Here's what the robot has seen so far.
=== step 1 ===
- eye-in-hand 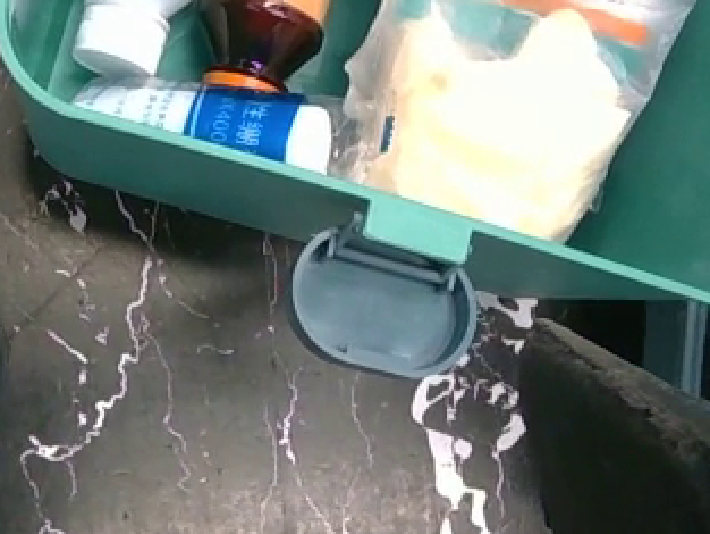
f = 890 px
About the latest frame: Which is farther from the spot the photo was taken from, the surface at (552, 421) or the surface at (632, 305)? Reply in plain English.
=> The surface at (632, 305) is further away.
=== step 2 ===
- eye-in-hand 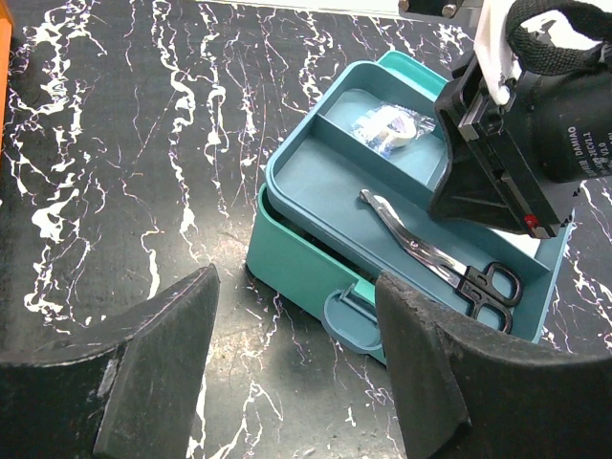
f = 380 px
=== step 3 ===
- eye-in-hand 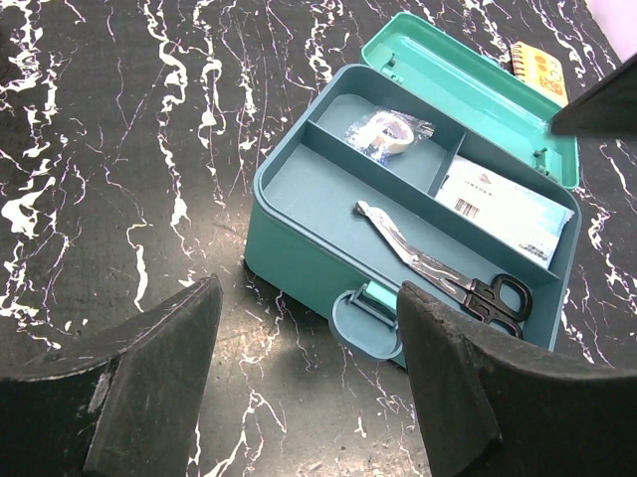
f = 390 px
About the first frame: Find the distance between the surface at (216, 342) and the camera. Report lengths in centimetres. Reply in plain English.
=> Somewhere near 32.1 cm.
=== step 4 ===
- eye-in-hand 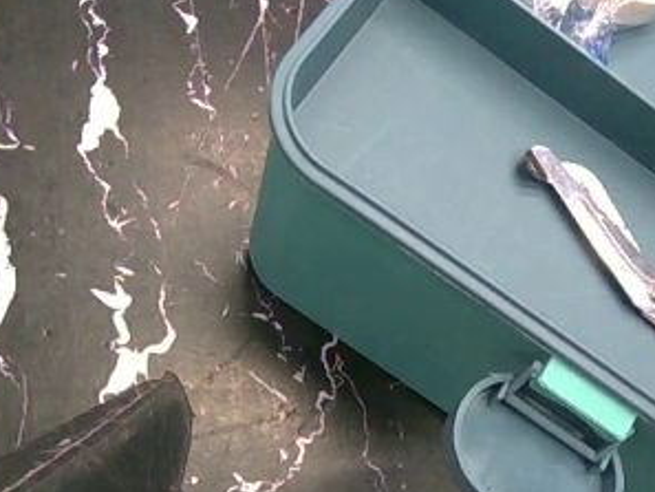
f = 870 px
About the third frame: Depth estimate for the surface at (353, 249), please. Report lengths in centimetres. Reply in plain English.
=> Maybe 26.0 cm.
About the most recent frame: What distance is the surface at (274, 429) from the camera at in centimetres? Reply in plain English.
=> Looks like 31.3 cm.
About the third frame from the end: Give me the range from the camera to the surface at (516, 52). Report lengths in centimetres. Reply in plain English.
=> Approximately 16.3 cm.
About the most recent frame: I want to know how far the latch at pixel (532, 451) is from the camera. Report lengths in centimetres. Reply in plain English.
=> 21.3 cm, roughly.
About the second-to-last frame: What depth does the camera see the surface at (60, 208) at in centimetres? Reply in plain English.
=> 32.9 cm or so.
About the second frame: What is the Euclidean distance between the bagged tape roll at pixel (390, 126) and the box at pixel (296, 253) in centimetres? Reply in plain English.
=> It's about 12.4 cm.
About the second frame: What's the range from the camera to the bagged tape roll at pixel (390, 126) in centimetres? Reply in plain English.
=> I'd estimate 29.4 cm.
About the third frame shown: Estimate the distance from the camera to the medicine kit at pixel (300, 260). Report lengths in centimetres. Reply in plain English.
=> Around 26.4 cm.
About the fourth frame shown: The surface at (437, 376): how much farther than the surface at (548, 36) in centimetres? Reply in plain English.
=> It's 4.6 cm farther away.
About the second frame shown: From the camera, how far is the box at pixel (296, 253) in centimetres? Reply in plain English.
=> Roughly 27.6 cm from the viewpoint.
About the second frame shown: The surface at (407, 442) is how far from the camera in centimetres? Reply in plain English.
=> Approximately 10.4 cm.
